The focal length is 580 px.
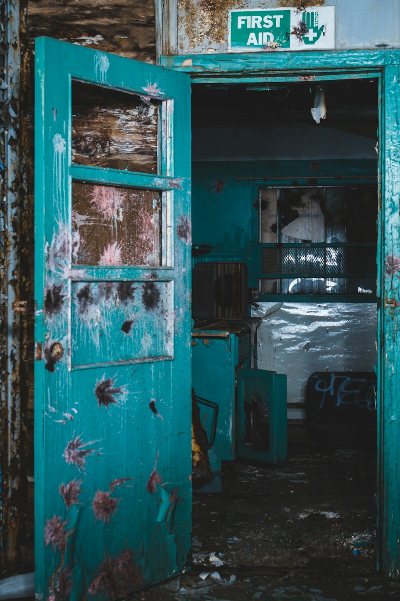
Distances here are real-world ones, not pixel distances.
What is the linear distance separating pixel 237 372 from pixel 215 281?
43.1 inches

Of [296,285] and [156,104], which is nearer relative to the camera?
[156,104]

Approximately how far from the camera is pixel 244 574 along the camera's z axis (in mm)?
2542

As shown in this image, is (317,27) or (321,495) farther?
(321,495)

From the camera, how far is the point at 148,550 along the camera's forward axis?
2385 mm

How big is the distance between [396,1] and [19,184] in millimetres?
1815

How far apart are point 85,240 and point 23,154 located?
591mm

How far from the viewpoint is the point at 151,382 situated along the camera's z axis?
2395 millimetres

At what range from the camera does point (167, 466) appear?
245 centimetres

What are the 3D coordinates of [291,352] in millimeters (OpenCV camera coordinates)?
(906, 512, 5748)

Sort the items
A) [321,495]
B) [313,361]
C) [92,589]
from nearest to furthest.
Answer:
[92,589] < [321,495] < [313,361]

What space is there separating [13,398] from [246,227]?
12.2ft

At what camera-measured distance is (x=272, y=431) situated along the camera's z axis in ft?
13.8

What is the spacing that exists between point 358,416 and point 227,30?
3.56 m

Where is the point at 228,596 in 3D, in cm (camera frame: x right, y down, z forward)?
(12, 120, 235)

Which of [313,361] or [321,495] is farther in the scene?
[313,361]

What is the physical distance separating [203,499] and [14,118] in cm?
237

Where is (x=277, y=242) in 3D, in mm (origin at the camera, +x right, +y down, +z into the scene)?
(783, -588, 5877)

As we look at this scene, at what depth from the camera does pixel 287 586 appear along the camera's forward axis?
2.44 meters

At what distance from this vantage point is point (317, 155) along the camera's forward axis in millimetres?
5792

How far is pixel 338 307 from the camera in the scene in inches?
226

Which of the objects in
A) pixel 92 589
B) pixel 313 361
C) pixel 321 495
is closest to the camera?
pixel 92 589

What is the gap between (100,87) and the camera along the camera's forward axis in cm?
235
